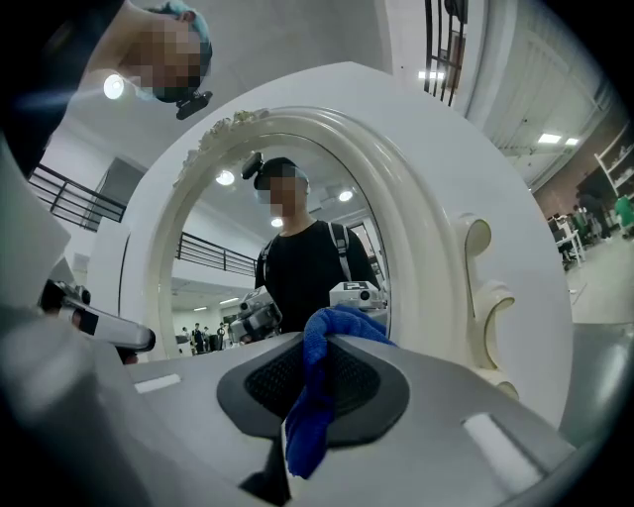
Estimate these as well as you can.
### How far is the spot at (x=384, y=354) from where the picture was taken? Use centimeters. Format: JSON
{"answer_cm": 6.8}

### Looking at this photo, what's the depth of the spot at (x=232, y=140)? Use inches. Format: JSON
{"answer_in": 10.5}

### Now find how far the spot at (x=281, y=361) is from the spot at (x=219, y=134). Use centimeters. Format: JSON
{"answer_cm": 43.8}

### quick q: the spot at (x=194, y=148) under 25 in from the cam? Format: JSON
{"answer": true}

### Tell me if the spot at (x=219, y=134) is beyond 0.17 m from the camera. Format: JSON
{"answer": true}

